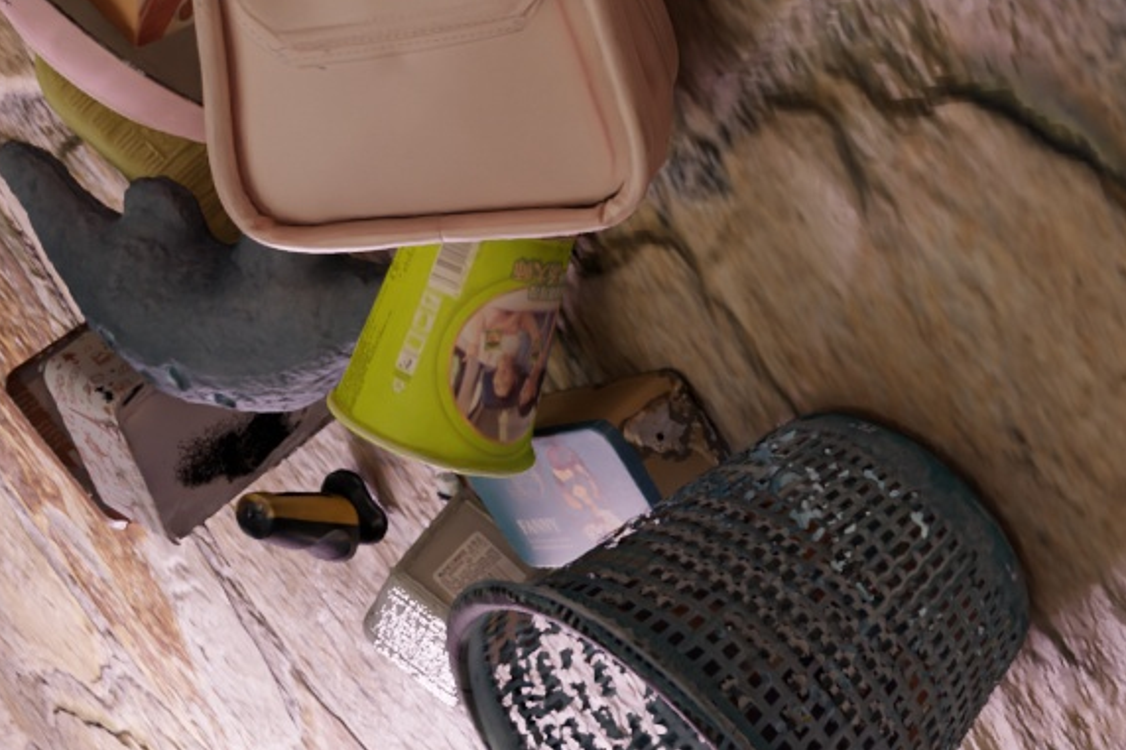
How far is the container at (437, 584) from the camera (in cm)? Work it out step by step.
Edges: (491, 518), (402, 670)
Real span ≈ 11.3 cm
Span in the image = √((491 − 402)² + (670 − 518)²) = 176 px
Focal length ≈ 1810 px
Distance = focal length × real span ÷ span in the image = 1810 × 11.3 ÷ 176 = 116.2 cm
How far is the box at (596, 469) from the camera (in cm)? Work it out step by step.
Edges: (495, 523), (693, 388)
Real span ≈ 13.0 cm
Span in the image = √((693 − 495)² + (523 − 388)²) = 240 px
Distance = focal length × real span ÷ span in the image = 1810 × 13.0 ÷ 240 = 98.0 cm
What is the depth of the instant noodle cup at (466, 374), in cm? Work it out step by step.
Edges: (332, 389), (543, 389)
Real span ≈ 10.6 cm
Span in the image = 543 − 332 = 211 px
Distance = focal length × real span ÷ span in the image = 1810 × 10.6 ÷ 211 = 90.9 cm
